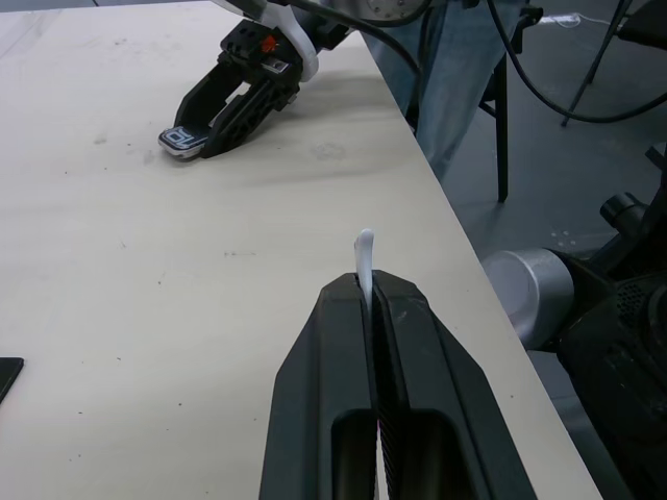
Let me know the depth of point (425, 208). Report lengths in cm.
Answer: 27.1 cm.
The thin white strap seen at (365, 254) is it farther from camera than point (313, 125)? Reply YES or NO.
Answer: NO.
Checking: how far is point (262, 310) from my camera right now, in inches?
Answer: 8.4 in.
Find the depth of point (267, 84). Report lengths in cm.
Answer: 29.9 cm.
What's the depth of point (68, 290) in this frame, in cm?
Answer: 22.7 cm.
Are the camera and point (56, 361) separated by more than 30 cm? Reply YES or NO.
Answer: NO.
